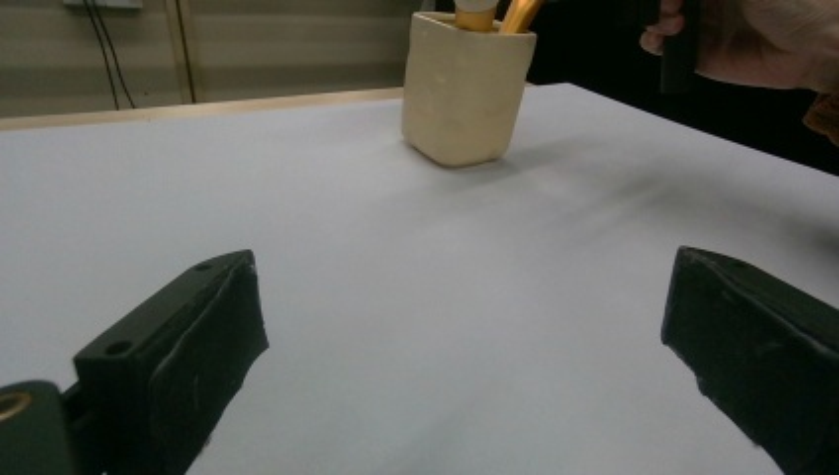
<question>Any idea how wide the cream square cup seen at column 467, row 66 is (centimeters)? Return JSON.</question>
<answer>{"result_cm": 9.6}</answer>
